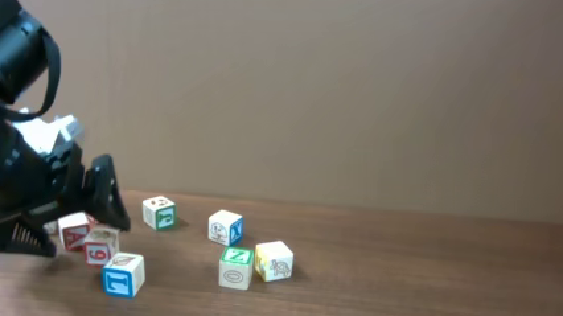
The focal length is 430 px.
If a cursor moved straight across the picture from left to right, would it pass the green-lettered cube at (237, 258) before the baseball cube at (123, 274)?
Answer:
no
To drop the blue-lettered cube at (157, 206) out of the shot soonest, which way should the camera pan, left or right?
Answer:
right
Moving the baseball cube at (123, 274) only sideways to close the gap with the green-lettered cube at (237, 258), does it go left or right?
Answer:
right
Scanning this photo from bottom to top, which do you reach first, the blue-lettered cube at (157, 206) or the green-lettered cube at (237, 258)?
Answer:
the green-lettered cube
